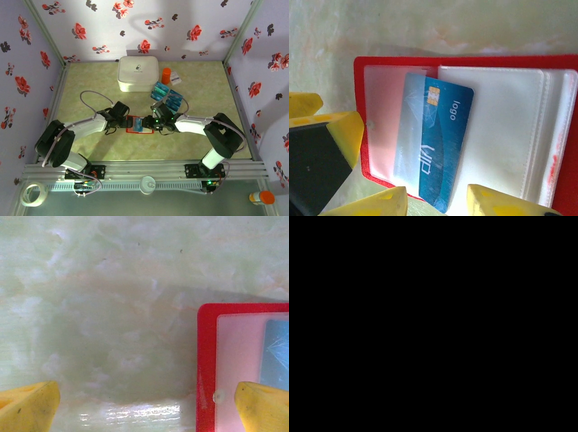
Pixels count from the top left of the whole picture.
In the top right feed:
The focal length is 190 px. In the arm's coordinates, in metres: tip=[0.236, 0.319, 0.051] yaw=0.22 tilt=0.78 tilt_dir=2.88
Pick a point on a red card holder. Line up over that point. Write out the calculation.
Red card holder: pixel (566, 163)
Where the gripper would land: (469, 175)
Error right in the picture ≈ 0.048 m
Error up in the picture ≈ 0.016 m
Picture right, in the arm's axes = (cos(yaw), sin(yaw)) = (cos(0.22), sin(0.22)) = (0.976, 0.218)
Picture up, in the arm's axes = (-sin(yaw), cos(yaw)) = (-0.218, 0.976)
Move = error right × picture right + error up × picture up = 0.048 × (0.976, 0.218) + 0.016 × (-0.218, 0.976) = (0.043, 0.026) m
Goal = tip + move = (0.236, 0.319) + (0.043, 0.026) = (0.279, 0.345) m
Length of the move = √(0.043² + 0.026²) = 0.050 m
Lined up to begin with (within 0.02 m)? 0.050 ≥ 0.02, so no
